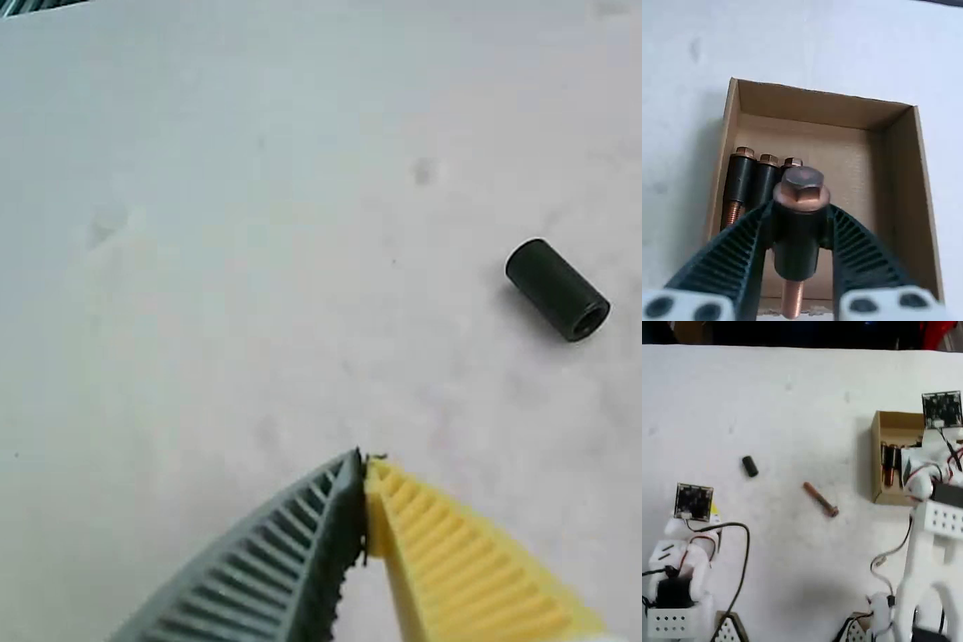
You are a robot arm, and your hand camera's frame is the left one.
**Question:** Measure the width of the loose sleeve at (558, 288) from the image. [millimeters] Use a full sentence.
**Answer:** The loose sleeve at (558, 288) is roughly 17 mm across.

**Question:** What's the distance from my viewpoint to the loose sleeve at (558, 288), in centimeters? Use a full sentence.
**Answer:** The loose sleeve at (558, 288) lies at roughly 20.3 cm from the camera.

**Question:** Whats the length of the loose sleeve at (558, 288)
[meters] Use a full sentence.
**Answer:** The physical length of the loose sleeve at (558, 288) comes to roughly 0.037 m.

